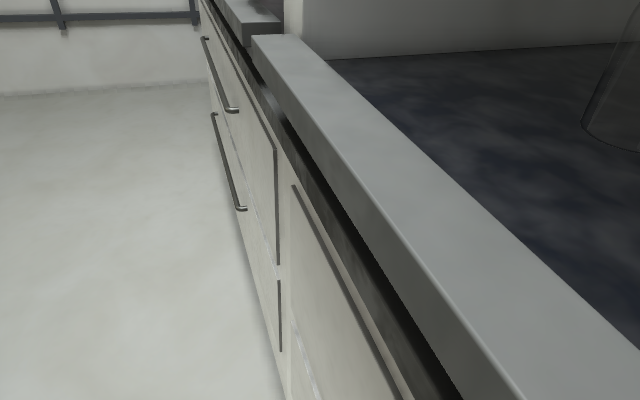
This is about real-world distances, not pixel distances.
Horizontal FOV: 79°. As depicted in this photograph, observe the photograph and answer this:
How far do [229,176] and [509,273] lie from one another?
1136 millimetres

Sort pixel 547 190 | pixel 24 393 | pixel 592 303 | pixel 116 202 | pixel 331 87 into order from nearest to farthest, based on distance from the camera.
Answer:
pixel 592 303, pixel 547 190, pixel 331 87, pixel 24 393, pixel 116 202

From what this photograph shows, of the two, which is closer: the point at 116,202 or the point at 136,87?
the point at 116,202

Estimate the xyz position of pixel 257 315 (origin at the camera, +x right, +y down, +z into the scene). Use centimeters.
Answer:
(-20.0, 36.9, 123.2)

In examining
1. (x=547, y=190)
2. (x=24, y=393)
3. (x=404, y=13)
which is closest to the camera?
(x=547, y=190)

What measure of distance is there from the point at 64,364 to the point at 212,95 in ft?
3.89

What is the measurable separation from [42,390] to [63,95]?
7.116 feet

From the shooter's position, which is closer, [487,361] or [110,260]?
[487,361]

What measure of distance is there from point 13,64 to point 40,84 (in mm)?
169

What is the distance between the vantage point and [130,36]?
8.303 ft

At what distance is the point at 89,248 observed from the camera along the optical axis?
1.44 meters

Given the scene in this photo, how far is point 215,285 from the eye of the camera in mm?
1322

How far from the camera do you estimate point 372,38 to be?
17.89 inches

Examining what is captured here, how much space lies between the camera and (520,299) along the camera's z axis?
0.456ft

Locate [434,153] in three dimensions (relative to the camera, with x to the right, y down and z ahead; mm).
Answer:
(85, -34, 285)

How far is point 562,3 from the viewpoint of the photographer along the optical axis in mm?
512

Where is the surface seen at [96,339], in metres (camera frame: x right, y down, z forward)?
(-0.661, 0.412, 1.140)

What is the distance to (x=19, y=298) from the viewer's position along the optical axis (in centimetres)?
124.4

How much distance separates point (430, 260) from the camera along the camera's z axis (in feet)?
0.50

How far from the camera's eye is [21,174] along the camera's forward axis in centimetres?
180.1

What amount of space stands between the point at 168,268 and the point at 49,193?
773 mm

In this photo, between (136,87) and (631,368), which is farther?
(136,87)

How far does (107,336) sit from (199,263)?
0.36 metres
